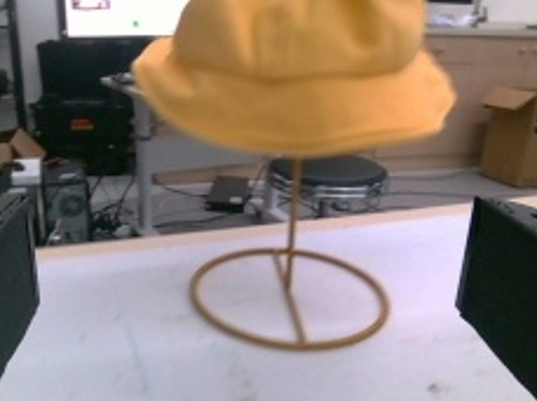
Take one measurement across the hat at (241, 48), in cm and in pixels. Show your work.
Actual size ≈ 18.4 cm
Endpoints: (135, 72), (423, 7)
Size in the image = sqrt((423 - 135)^2 + (72 - 7)^2) = 295 px
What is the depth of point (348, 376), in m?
0.321
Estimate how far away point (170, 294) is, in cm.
41.6
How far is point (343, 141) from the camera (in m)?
0.281
